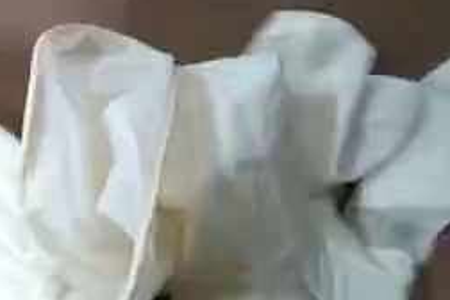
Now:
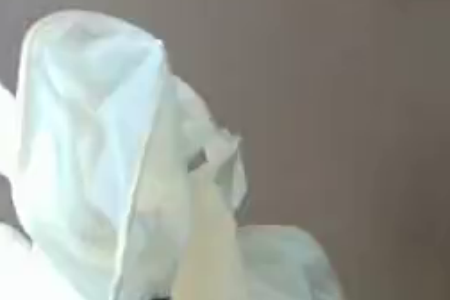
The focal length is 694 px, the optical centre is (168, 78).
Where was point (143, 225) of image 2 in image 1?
moved
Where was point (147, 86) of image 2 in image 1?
moved
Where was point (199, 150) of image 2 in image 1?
moved
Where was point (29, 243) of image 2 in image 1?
moved
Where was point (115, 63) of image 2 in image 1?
moved
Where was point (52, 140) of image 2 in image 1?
moved
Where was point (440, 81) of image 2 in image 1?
out of view
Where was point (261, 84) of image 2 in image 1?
out of view
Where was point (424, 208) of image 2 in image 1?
out of view
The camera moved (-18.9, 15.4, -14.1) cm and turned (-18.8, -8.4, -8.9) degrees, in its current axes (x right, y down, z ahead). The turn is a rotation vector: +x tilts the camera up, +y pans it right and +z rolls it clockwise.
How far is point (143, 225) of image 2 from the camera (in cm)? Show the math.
Match in image 1: it moved, so can't triangulate
Depth: about 15.3 cm
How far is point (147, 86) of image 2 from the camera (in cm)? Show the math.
Match in image 1: it moved, so can't triangulate
Depth: about 16.0 cm
